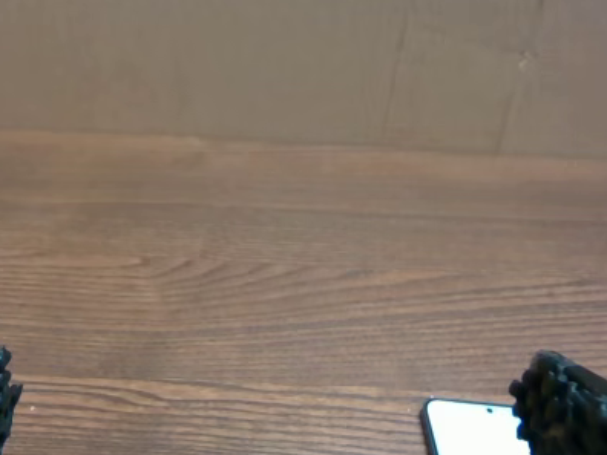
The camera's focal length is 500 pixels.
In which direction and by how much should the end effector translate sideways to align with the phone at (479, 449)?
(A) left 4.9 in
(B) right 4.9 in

(B) right 4.9 in

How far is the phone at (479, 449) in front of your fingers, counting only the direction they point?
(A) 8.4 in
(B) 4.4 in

(B) 4.4 in

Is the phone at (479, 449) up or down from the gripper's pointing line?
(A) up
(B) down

(B) down

